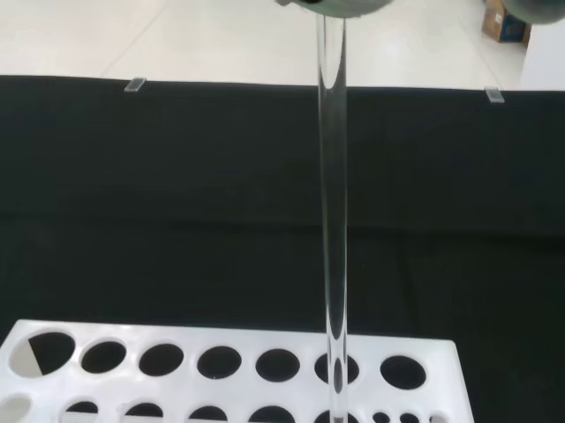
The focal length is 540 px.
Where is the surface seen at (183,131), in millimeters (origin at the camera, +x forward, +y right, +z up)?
(660, -124, 99)

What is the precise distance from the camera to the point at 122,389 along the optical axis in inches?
9.82

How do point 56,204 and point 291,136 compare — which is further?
point 291,136

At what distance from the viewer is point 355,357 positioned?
0.264 metres

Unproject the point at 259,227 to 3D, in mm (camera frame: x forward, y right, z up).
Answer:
(500, -23, -15)

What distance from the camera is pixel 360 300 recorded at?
423mm

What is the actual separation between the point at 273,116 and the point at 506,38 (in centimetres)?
280.3

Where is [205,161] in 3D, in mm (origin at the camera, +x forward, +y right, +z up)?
(600, -89, 56)

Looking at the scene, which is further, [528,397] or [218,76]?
[218,76]

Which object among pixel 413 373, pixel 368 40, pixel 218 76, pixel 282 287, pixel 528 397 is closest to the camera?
pixel 413 373

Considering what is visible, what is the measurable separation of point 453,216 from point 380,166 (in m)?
0.107

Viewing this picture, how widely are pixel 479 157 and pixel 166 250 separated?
362 mm

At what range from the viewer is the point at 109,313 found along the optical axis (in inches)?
16.21

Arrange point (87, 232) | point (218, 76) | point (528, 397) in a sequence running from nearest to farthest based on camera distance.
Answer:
point (528, 397)
point (87, 232)
point (218, 76)

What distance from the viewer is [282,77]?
8.686ft

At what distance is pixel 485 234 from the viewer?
49.2 cm

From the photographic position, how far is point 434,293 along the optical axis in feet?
1.410

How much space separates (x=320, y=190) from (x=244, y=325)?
0.639ft

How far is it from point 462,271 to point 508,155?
22.1cm

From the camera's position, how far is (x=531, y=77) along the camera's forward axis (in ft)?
5.348

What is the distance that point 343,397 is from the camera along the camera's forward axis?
23.9 centimetres

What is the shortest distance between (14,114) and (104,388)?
1.833ft
